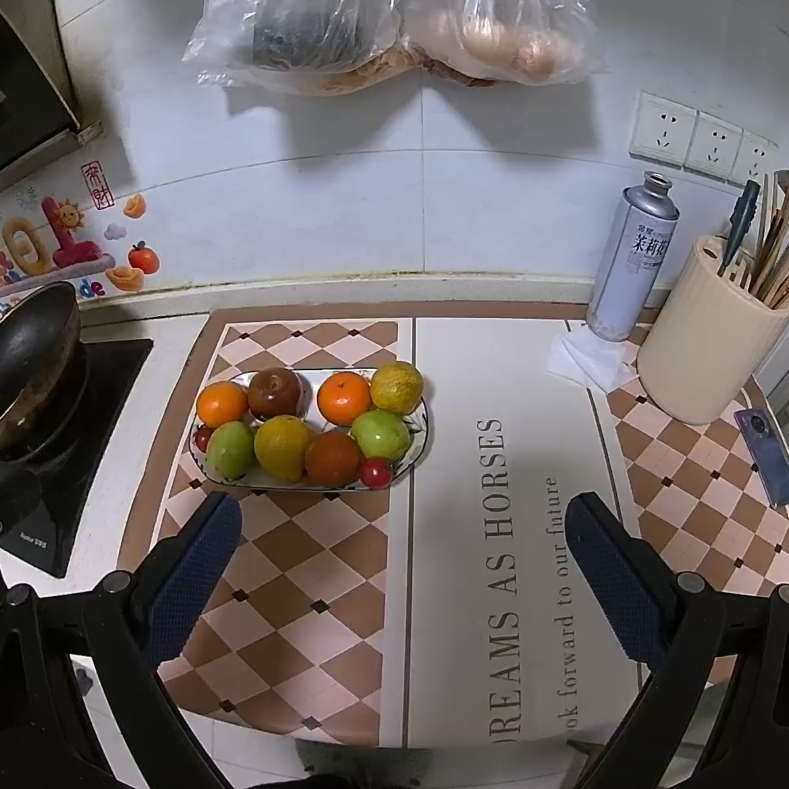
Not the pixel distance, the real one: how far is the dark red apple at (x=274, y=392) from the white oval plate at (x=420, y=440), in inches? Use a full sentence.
As the crow flies, the dark red apple at (x=274, y=392) to the white oval plate at (x=420, y=440) is 6.5 in.

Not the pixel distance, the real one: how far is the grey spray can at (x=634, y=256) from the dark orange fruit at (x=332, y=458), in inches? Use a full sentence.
As the crow flies, the grey spray can at (x=634, y=256) to the dark orange fruit at (x=332, y=458) is 16.6 in.

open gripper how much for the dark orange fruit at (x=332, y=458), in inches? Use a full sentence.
The real-world width of the dark orange fruit at (x=332, y=458) is close to 2.0 in.

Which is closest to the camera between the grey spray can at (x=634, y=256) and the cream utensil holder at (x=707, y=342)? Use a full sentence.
Of the grey spray can at (x=634, y=256) and the cream utensil holder at (x=707, y=342), the camera is closer to the cream utensil holder.

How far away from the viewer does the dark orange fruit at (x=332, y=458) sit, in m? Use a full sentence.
From the lens, the dark orange fruit at (x=332, y=458) is about 0.369 m away.

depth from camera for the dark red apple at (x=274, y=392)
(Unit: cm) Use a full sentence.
The distance from the camera to the dark red apple at (x=274, y=392) is 42.3 cm.

